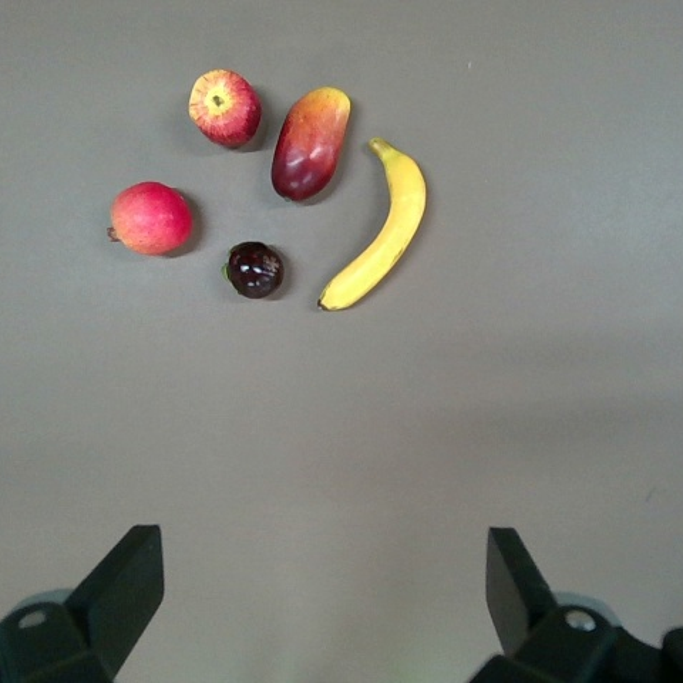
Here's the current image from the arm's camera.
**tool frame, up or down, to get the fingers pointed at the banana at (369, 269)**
Up.

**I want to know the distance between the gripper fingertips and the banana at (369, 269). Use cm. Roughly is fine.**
44 cm.

